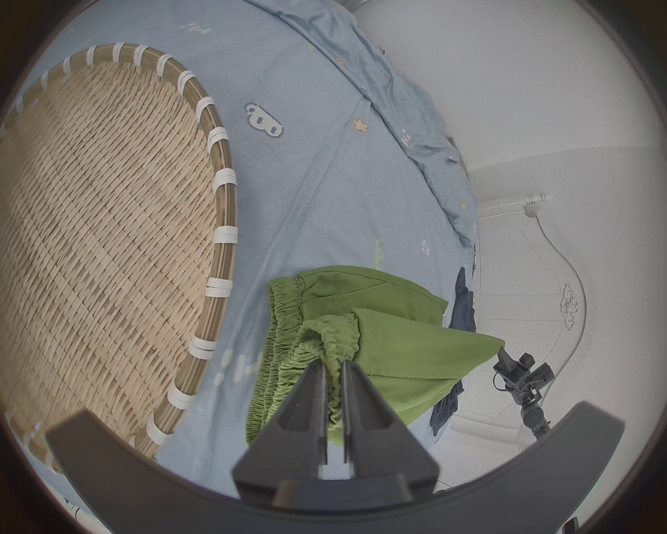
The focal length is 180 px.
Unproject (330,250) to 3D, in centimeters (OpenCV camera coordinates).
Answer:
(-0.3, -2.0, 21.4)

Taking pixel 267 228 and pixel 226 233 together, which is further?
pixel 267 228

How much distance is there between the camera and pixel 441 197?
51.8 cm

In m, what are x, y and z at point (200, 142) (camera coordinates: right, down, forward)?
(-0.088, -0.083, 0.088)

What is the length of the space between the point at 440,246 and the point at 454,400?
614 millimetres

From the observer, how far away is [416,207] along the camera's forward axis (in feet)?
1.304

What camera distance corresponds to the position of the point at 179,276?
0.101 m

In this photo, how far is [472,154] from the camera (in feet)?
3.651

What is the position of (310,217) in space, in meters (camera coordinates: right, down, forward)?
(-0.025, -0.056, 0.197)

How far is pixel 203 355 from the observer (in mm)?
66

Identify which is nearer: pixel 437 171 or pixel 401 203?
pixel 401 203

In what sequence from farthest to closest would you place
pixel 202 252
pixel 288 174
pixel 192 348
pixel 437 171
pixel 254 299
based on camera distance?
pixel 437 171
pixel 288 174
pixel 254 299
pixel 202 252
pixel 192 348

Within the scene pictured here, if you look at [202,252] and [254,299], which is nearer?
[202,252]

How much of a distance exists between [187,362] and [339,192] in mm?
234

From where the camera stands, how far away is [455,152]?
21.07 inches

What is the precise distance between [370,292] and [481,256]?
111.5 cm

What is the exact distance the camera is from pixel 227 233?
0.257ft

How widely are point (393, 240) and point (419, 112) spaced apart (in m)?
0.418

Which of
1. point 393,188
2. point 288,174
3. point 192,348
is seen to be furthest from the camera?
point 393,188

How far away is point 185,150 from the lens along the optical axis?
0.090 metres

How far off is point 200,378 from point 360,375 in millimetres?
75

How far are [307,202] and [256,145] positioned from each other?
3.29 inches

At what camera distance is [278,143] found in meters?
0.174
